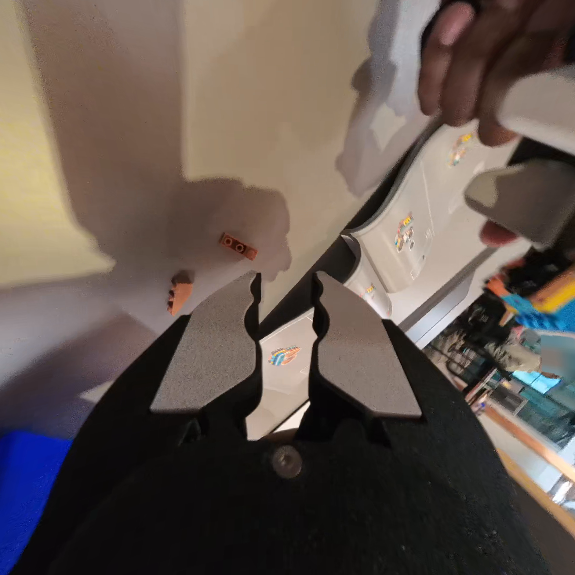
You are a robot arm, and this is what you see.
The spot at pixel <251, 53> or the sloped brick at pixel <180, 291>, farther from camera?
sloped brick at pixel <180, 291>
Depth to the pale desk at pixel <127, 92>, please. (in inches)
4.1
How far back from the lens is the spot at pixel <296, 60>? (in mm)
132
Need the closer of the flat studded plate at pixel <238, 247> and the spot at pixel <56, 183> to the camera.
spot at pixel <56, 183>
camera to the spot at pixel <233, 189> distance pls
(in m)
0.147
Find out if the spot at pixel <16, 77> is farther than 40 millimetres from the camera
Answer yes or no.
Yes
